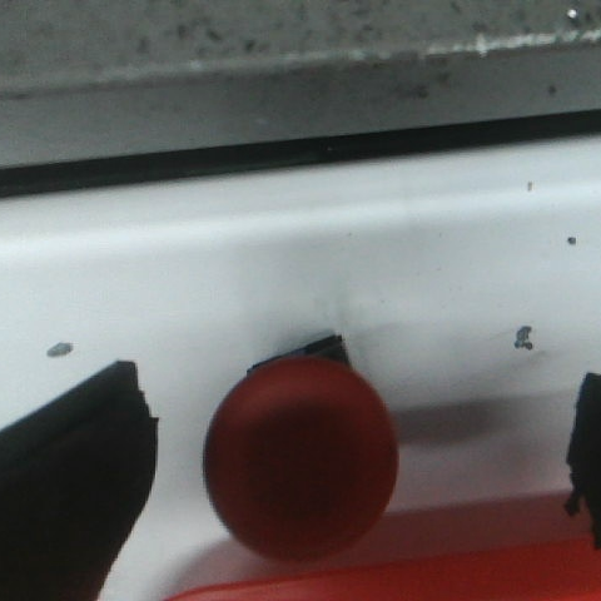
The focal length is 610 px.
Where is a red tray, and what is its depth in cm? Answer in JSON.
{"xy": [565, 570], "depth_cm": 15.9}
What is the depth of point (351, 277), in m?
0.200
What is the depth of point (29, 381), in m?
0.193
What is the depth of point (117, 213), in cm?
20.0
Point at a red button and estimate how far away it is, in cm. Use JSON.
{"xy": [301, 445], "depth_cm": 12.1}
